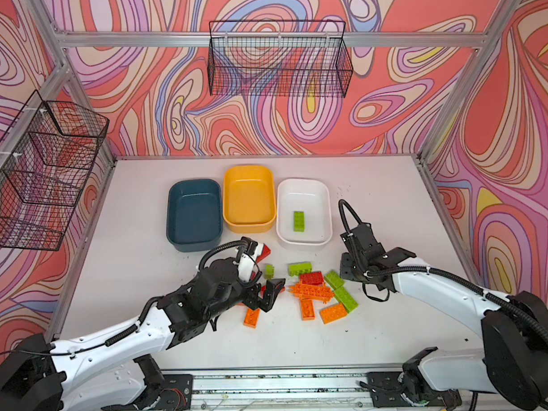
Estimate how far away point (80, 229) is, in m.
1.07
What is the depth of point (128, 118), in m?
1.15
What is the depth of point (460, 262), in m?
0.97
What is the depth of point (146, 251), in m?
0.98
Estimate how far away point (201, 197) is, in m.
1.12
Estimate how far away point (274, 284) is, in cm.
68.6
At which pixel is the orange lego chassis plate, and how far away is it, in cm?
(320, 292), 88.4 cm
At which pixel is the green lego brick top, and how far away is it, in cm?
(292, 270), 93.0 cm
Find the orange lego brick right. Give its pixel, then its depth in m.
(329, 314), 0.851 m
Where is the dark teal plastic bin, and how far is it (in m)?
(195, 219), 1.094 m
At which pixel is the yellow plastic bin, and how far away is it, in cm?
(250, 196), 111.0 cm
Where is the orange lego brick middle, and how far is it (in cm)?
(307, 308), 86.8 cm
